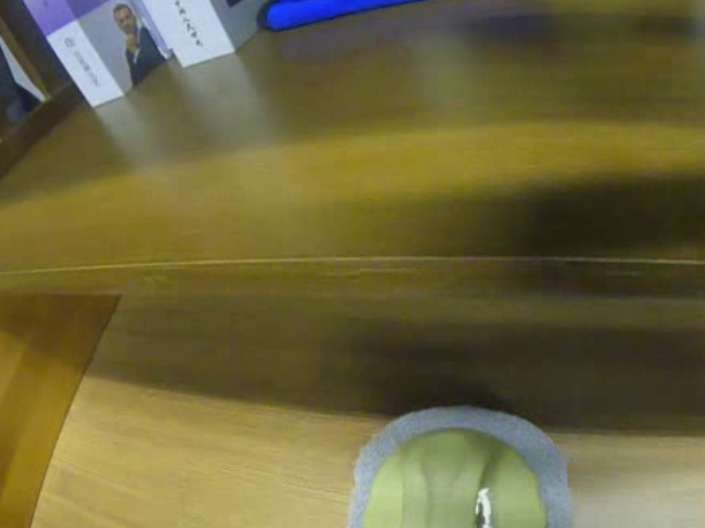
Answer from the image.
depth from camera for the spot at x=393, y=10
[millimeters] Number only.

222

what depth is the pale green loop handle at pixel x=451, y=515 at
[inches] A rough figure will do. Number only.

5

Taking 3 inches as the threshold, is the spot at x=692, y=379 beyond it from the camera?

yes

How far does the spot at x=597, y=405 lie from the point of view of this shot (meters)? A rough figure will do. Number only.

0.17

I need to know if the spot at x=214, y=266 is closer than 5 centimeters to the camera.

no

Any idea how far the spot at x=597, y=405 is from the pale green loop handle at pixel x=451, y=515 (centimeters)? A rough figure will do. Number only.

9

